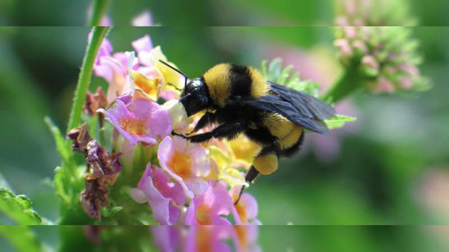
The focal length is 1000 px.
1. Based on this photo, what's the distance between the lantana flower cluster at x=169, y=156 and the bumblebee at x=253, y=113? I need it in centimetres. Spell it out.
two centimetres
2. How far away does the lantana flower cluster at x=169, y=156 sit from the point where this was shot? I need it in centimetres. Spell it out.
thirteen centimetres
